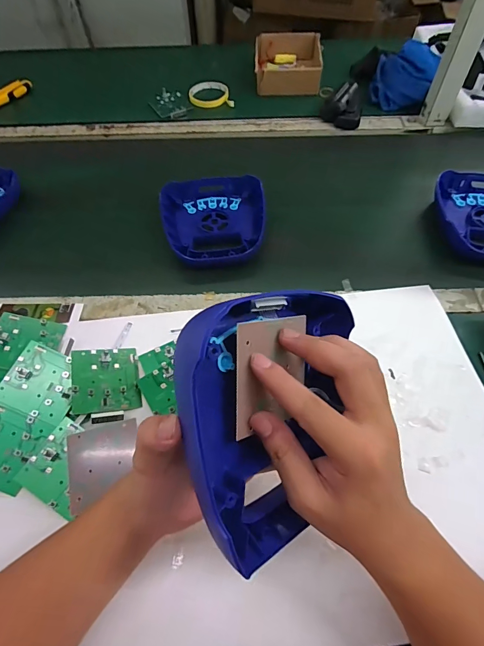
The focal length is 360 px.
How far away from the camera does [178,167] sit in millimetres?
743

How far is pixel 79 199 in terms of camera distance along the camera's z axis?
2.227 ft

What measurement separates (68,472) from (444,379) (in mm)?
432

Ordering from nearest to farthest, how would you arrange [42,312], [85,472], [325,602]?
[325,602]
[85,472]
[42,312]

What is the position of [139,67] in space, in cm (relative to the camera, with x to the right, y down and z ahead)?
(-24.1, -59.8, 85.3)

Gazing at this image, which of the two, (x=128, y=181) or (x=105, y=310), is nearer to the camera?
(x=105, y=310)

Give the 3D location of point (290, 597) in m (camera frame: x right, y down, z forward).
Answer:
(0.044, 0.247, 0.327)

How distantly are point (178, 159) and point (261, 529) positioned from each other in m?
0.69

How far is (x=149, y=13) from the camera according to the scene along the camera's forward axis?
5.246 feet

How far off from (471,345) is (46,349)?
1.724ft

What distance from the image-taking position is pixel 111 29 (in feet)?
5.28

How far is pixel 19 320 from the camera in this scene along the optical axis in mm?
468

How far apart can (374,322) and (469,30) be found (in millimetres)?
519

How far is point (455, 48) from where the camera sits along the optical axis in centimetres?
61.5

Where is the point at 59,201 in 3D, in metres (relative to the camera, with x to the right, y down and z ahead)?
(-0.329, -0.220, 0.658)

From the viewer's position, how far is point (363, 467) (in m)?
0.22

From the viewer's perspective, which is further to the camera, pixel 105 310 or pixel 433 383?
pixel 105 310

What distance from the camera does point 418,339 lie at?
0.46 m

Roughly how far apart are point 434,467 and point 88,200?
695mm

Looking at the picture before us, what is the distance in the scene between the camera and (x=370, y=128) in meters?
0.73

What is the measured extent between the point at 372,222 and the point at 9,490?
0.66 m

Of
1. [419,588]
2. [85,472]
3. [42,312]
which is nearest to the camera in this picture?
[419,588]

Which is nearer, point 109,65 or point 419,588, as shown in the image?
point 419,588
